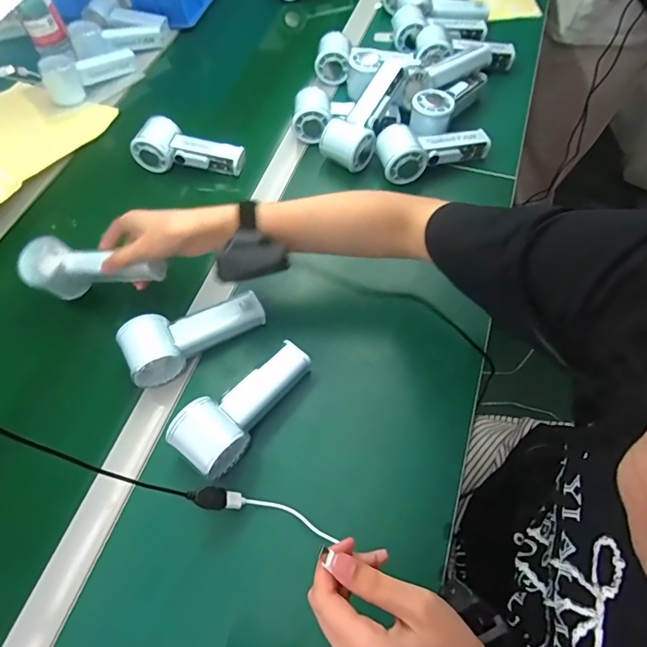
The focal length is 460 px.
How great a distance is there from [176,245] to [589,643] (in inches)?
17.24

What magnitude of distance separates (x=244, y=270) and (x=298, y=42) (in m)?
0.86

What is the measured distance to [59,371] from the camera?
80.4 centimetres

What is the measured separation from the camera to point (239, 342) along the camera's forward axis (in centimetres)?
52.7

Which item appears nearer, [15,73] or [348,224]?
[348,224]

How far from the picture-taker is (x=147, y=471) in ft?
1.42

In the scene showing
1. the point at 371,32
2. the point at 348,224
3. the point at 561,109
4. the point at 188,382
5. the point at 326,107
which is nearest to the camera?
the point at 348,224

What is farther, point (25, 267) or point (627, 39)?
point (627, 39)

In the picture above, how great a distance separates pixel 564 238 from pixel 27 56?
3.221 feet

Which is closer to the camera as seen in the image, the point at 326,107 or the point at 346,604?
the point at 346,604

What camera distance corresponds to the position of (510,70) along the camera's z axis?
73.3 cm

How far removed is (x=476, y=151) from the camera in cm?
64.6

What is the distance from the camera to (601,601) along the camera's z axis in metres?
0.28

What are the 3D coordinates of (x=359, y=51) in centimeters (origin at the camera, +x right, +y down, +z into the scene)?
(5.6, -42.7, 71.4)

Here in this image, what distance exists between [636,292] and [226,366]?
38.7cm

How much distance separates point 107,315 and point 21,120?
349mm

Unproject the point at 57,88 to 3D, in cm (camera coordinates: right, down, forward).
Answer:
(-43.7, -38.7, 74.3)

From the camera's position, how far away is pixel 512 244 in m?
0.34

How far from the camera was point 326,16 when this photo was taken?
3.194 ft

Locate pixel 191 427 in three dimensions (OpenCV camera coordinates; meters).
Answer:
(-0.122, 0.095, 0.425)

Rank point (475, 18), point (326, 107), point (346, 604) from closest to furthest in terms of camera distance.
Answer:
point (346, 604), point (326, 107), point (475, 18)

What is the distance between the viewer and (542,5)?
84.4 centimetres

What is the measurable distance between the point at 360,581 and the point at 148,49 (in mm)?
943
